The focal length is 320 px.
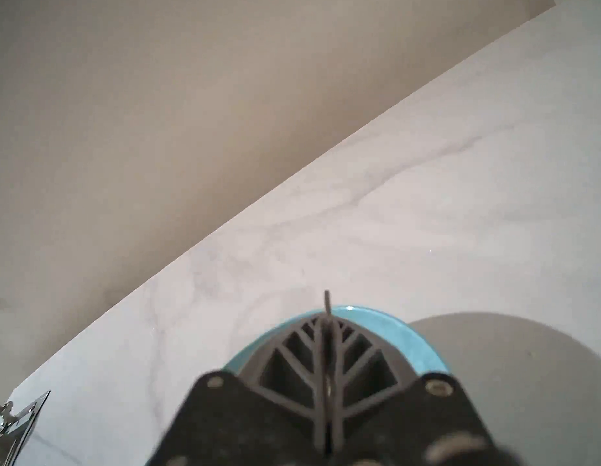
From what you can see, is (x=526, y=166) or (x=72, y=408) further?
(x=72, y=408)

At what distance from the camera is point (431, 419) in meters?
0.059

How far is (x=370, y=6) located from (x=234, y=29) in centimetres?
33.1

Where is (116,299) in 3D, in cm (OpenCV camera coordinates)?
(-63.4, 22.7, 107.6)

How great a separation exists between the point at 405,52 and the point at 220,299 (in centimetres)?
72.5

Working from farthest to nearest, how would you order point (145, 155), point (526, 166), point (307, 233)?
1. point (145, 155)
2. point (307, 233)
3. point (526, 166)

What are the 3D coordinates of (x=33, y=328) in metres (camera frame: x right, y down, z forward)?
(-1.058, 0.372, 1.139)

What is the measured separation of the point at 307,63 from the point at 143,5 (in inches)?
16.51

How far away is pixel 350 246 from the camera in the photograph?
0.353m

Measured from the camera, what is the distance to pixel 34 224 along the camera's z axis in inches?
37.03

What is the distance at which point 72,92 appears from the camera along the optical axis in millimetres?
770

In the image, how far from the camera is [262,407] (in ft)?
0.215

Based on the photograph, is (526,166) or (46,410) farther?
(46,410)

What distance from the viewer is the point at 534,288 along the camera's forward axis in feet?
0.572

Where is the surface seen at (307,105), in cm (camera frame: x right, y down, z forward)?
(1.5, -32.9, 80.5)

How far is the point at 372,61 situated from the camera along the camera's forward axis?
2.472 ft

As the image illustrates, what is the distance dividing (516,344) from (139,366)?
19.81 inches

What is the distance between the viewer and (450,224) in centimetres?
27.3

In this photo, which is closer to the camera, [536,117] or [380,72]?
[536,117]

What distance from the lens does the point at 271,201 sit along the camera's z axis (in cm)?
69.4

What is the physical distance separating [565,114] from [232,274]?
0.489 metres

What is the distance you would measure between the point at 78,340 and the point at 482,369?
111.3 centimetres

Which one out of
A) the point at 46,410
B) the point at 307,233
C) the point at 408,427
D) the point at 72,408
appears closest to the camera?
the point at 408,427
